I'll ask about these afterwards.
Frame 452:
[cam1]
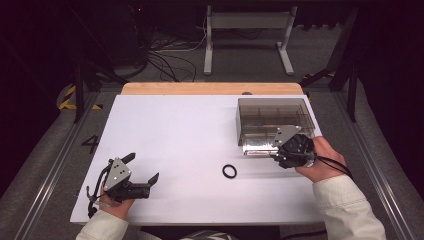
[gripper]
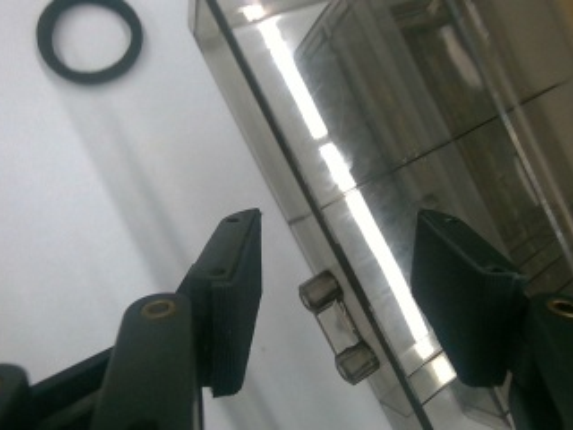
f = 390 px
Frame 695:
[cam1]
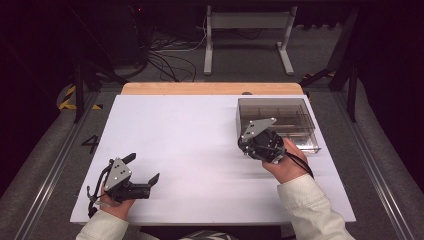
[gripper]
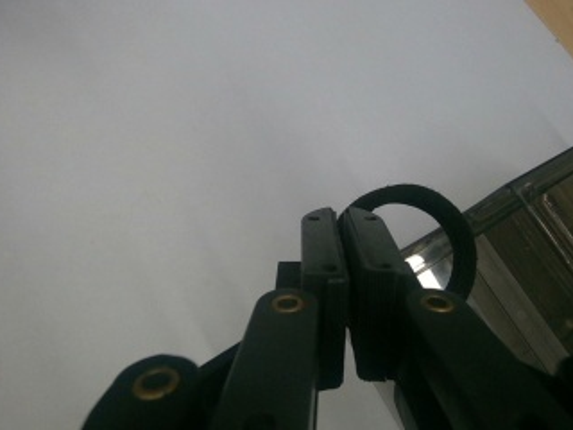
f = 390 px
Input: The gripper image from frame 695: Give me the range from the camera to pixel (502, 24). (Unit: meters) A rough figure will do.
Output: 0.33 m
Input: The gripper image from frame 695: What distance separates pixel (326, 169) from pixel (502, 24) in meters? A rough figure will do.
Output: 0.23 m
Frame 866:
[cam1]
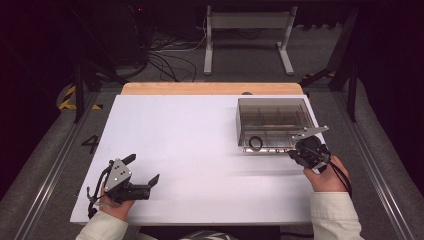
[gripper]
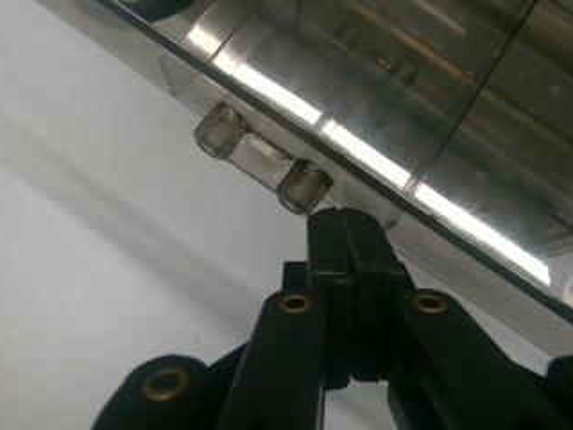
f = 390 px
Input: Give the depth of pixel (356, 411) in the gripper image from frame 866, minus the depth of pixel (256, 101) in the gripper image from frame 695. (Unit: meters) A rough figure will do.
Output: -0.10 m
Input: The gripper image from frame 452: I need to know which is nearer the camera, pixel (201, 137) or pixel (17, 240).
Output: pixel (17, 240)
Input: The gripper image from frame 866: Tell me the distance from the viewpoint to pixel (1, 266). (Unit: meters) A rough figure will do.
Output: 0.16 m
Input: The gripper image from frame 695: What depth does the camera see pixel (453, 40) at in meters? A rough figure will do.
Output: 0.32 m
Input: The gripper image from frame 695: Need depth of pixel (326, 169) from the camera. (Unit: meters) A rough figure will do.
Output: 0.25 m
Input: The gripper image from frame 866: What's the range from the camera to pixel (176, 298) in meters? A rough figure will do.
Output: 0.16 m
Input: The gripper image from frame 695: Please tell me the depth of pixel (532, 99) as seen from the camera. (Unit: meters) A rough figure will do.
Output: 0.31 m
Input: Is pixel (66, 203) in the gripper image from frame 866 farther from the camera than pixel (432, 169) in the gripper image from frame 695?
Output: no
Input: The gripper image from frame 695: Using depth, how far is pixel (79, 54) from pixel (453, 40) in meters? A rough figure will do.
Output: 0.28 m
